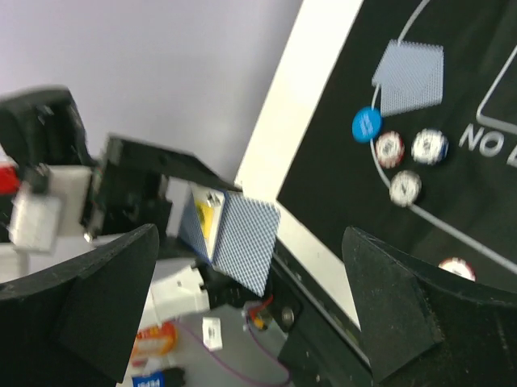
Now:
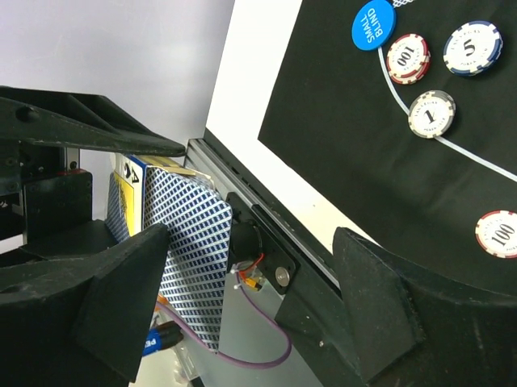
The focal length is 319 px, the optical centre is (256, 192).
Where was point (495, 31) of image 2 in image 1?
[442, 136]
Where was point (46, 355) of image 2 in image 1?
on the gripper
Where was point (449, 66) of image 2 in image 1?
[414, 158]
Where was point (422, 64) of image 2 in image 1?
[398, 153]
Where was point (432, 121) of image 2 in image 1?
[405, 192]
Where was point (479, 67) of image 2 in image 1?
[433, 158]
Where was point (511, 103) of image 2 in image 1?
[456, 183]
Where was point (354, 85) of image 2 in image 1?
[353, 164]
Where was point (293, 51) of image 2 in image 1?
[309, 136]
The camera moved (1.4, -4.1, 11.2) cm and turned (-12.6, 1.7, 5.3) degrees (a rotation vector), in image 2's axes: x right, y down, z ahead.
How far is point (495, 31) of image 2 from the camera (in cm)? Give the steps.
In image 1: (442, 136)
Lens distortion: small
With the camera's turn undone = (442, 136) rotated by (12.6, -1.7, -5.3) degrees = (433, 43)
Disparity in x = 433 - 495 = -62 px
Pixels from centre = 433 - 256 = 177 px
Depth = (focal length · move right - pixels from centre · move ahead) / disparity = (319 · 1.4 - 177 · 11.2) / (-62) = (446.6 - 1982.4) / (-62) = -1535.8 / (-62) = 24.8 cm
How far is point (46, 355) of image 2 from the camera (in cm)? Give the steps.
In image 1: it moves with the camera, so can't triangulate
Depth by eye ≈ 6.2 cm
